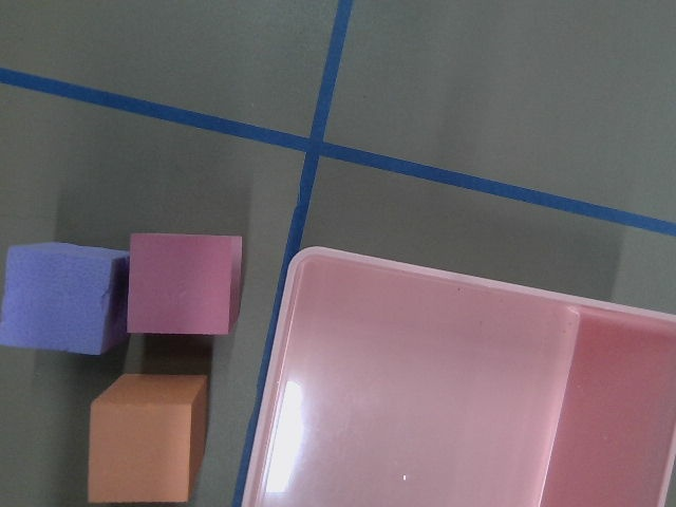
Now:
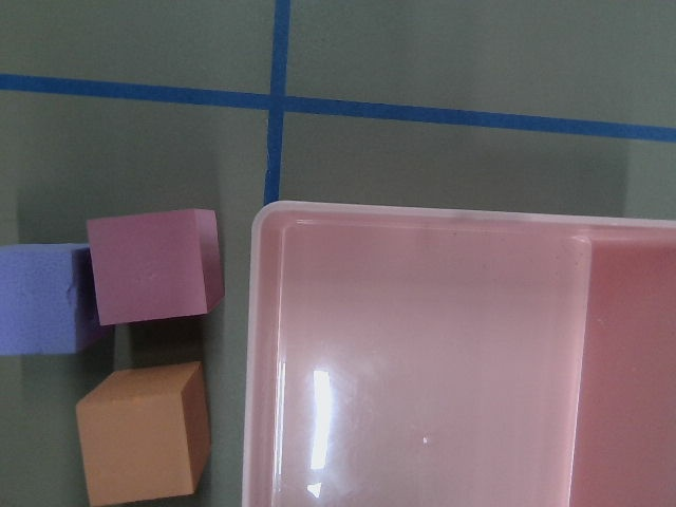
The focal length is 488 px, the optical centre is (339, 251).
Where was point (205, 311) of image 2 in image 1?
[226, 332]
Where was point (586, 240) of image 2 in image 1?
[576, 311]
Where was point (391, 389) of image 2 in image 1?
[380, 425]
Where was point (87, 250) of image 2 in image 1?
[125, 261]
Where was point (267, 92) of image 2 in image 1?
[307, 136]
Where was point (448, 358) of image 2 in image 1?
[437, 403]
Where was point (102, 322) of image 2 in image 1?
[130, 330]
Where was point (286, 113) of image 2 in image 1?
[321, 157]
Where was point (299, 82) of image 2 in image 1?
[337, 131]
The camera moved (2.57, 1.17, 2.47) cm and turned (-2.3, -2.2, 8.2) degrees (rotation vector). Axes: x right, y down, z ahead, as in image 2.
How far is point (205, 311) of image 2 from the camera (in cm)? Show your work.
Match in image 1: (226, 332)
Lens distortion: small
With the camera's turn undone = (226, 332) rotated by (2.3, 2.2, -8.2) degrees = (257, 325)
Parallax in x = 257 - 205 = 52 px
Pixels from centre = 257 - 339 = -82 px
Depth = (focal length × move right - pixels from centre × move ahead) / parallax = (488 × 2.57 - (-82) × 2.47) / 52 = (1254.16 - (-202.54)) / 52 = 1456.7 / 52 = 28.0 cm
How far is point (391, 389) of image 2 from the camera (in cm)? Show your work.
Match in image 1: (380, 425)
Lens distortion: small
With the camera's turn undone = (380, 425) rotated by (2.3, 2.2, -8.2) degrees = (421, 395)
Parallax in x = 421 - 391 = 30 px
Pixels from centre = 421 - 339 = 82 px
Depth = (focal length × move right - pixels from centre × move ahead) / parallax = (488 × 2.57 - 82 × 2.47) / 30 = (1254.16 - 202.54) / 30 = 1051.62 / 30 = 35.1 cm
